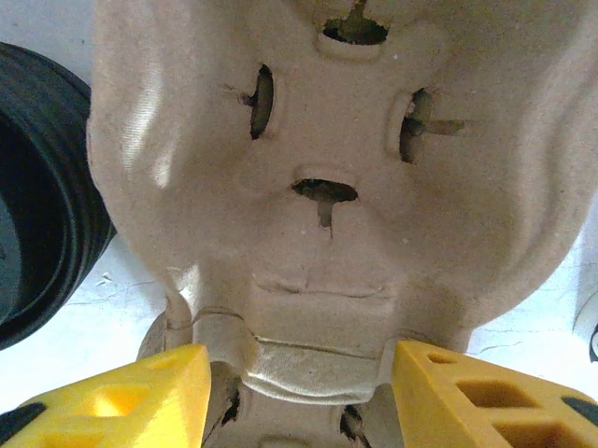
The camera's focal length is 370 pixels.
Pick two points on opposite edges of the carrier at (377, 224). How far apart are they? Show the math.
Physical span ≈ 10.4 cm
Edges: (114, 224), (581, 224)
Span in pixels = 581 - 114 = 467 px
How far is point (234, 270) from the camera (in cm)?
8.7
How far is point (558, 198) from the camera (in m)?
0.080
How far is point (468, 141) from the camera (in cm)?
9.6
